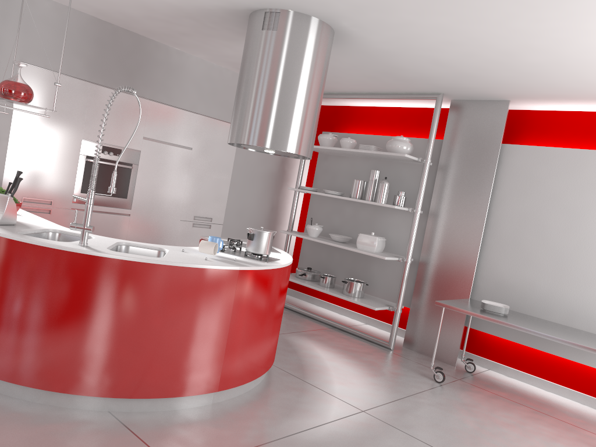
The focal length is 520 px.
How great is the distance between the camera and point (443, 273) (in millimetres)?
5171

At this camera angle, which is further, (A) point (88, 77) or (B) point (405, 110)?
(B) point (405, 110)

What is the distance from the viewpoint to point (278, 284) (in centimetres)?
354

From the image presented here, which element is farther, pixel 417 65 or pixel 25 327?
pixel 417 65

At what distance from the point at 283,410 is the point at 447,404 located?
140 cm

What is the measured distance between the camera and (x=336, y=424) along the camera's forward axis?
10.6 ft

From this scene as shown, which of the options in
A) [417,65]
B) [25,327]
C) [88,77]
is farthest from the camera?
[88,77]

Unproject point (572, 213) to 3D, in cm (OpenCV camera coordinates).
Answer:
(239, -9, 449)

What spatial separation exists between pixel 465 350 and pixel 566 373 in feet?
2.92

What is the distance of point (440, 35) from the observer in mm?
3495

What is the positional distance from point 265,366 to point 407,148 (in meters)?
2.76

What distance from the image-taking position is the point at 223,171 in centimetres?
594

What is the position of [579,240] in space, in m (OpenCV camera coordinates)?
(2.42, 0.15, 4.43)

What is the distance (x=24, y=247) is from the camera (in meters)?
2.75

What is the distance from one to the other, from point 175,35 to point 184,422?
11.2 ft

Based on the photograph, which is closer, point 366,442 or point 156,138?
point 366,442

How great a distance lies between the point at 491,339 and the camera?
516 centimetres

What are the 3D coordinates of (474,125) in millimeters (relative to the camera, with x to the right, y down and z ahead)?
(1731, -964, 5076)

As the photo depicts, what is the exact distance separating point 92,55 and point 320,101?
2268 millimetres

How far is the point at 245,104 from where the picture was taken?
364 centimetres

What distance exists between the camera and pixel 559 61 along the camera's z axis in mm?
3581

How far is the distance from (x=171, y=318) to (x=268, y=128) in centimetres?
146

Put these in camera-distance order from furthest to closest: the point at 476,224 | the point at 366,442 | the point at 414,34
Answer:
the point at 476,224
the point at 414,34
the point at 366,442
